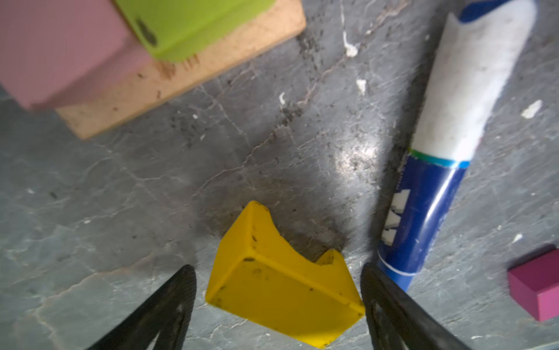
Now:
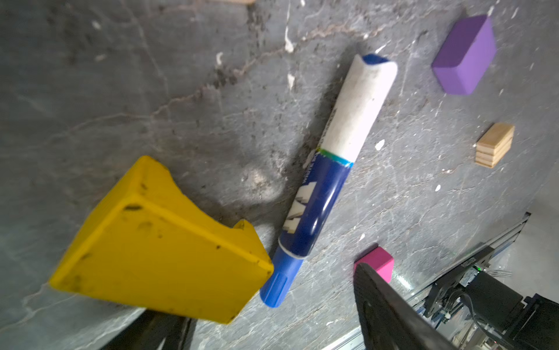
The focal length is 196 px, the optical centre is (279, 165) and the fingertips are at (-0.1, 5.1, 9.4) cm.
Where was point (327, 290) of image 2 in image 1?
[464, 300]
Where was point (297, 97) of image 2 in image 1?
[373, 100]
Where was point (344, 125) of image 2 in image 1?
[439, 116]
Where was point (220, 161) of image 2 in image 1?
[304, 186]
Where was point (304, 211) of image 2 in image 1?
[400, 222]
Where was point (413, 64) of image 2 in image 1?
out of view
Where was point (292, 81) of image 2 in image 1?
[364, 85]
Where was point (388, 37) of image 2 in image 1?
out of view
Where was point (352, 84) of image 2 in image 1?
[444, 58]
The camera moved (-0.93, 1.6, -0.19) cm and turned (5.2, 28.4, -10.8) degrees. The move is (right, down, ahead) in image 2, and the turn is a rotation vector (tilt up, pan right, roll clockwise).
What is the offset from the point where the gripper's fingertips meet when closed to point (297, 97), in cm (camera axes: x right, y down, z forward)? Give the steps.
Match in image 1: (373, 100)
Lens distortion: small
Without the rotation = (373, 100) rotated by (-5.2, -28.4, 10.8) degrees = (277, 133)
Disparity in y = 133 - 97 = 36 px
Pixels from centre = 133 - 165 = -32 px
Depth = (focal length * move down - pixels from centre * move ahead) / disparity = (196 * 1.6 - (-32) * (-0.19)) / 36 = (313.6 - 6.08) / 36 = 307.52 / 36 = 8.5 cm
Right of the camera: about 0.8 cm
Down from the camera: about -2.8 cm
From the fingertips = (right, down, depth) - fingertips = (0.8, -2.8, 8.5) - (-0.1, 5.1, 9.4) = (0.9, -7.9, -0.9) cm
Is that point where the fingertips would close? no
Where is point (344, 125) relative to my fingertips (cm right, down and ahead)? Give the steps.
Match in image 1: (439, 116)
Lens distortion: small
Without the rotation = (439, 116) rotated by (-5.2, -28.4, 10.8) degrees = (319, 159)
Disparity in y = 159 - 125 = 34 px
Pixels from centre = 159 - 165 = -6 px
Depth = (focal length * move down - pixels from centre * move ahead) / disparity = (196 * 1.6 - (-6) * (-0.19)) / 34 = (313.6 - 1.14) / 34 = 312.46 / 34 = 9.2 cm
Right of the camera = (x - centre x) * depth / focal length = (344 - 279) * 9.2 / 196 = 3.1 cm
Down from the camera = (y - centre y) * depth / focal length = (125 - 165) * 9.2 / 196 = -1.9 cm
From the fingertips = (right, down, depth) - fingertips = (3.1, -1.9, 9.2) - (-0.1, 5.1, 9.4) = (3.2, -7.0, -0.2) cm
Is that point where the fingertips would close? no
